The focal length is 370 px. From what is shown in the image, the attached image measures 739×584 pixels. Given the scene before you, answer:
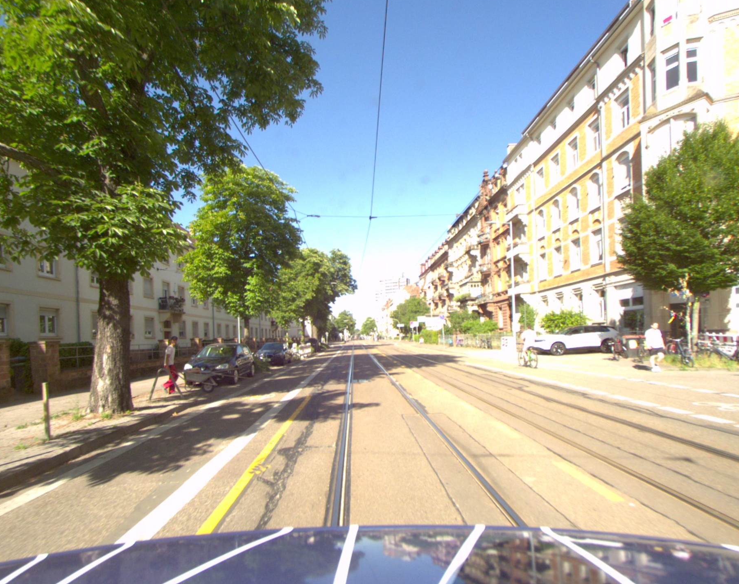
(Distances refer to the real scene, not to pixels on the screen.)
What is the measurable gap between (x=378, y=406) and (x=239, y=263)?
46.0 ft

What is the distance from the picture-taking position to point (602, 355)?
20.3m

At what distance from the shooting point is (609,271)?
993 inches

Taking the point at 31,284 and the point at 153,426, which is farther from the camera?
the point at 31,284

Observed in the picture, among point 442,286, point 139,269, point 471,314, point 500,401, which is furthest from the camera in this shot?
point 442,286

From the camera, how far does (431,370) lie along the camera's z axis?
15737 mm

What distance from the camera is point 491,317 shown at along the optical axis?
47675mm

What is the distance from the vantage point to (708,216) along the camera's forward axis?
1435 centimetres

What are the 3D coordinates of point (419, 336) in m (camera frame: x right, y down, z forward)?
(8.62, 8.01, 65.02)

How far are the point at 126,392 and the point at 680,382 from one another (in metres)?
14.3

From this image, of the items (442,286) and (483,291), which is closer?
(483,291)

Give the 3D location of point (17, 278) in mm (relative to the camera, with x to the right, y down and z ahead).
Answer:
(-15905, -584, 16412)

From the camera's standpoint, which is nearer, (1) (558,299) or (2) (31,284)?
(2) (31,284)

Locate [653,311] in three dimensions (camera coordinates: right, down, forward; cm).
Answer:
(1591, 118, 2161)

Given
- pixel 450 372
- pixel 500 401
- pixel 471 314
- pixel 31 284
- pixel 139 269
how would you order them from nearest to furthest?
pixel 139 269, pixel 500 401, pixel 450 372, pixel 31 284, pixel 471 314

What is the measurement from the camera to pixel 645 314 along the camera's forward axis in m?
22.0

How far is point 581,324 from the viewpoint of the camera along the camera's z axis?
2461cm

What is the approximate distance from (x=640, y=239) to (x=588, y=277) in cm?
1179

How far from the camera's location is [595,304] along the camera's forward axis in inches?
1061

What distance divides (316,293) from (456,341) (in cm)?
1614

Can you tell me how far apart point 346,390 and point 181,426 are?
5.03 m

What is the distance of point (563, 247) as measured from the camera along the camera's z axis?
1222 inches

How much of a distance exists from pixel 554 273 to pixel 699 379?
21804 millimetres
